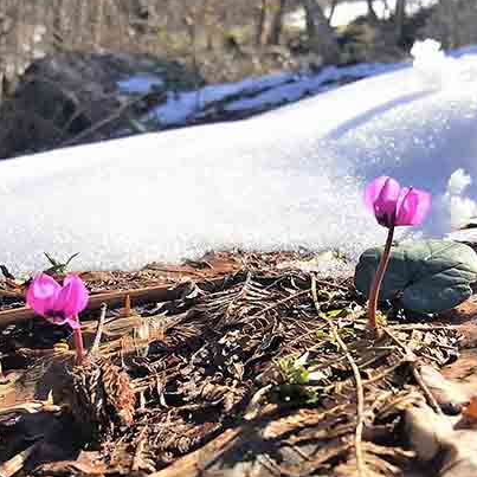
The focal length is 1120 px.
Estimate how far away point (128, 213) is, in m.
0.469
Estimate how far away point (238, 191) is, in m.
0.482
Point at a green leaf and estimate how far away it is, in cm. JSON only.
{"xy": [423, 274], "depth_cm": 34.5}
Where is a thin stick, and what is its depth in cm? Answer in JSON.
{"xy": [358, 384], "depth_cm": 28.9}
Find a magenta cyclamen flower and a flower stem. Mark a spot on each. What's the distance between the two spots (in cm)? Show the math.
Magenta cyclamen flower: at (391, 218), depth ≈ 31.9 cm
Flower stem: at (379, 278), depth ≈ 31.8 cm
Difference in the image plane ≈ 1.8 cm
Depth difference = 31.9 − 31.8 = 0.1 cm
Straight-line distance = √(difference in the image plane² + depth difference²) = √(1.8² + 0.1²) = 1.8 cm
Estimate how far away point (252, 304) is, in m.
0.353
